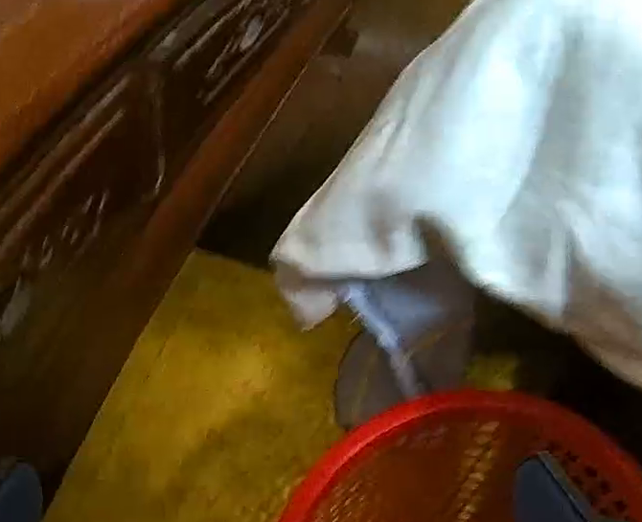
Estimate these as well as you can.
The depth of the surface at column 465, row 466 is 313 millimetres.
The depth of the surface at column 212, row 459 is 424 millimetres.
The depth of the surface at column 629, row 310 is 222 millimetres.
